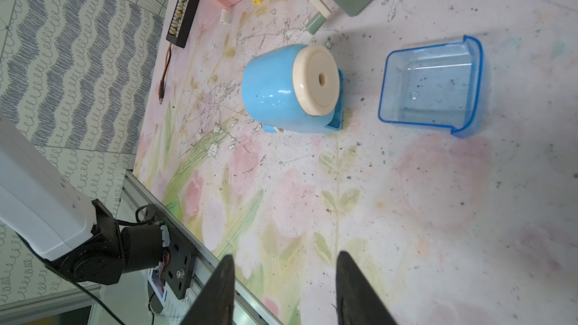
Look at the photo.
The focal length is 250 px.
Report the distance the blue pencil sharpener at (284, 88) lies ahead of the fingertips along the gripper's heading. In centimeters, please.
Close to 10.4 centimeters.
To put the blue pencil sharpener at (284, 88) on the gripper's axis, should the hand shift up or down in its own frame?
You'd move up.
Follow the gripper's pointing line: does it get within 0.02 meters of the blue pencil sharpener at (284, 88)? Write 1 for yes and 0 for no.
0
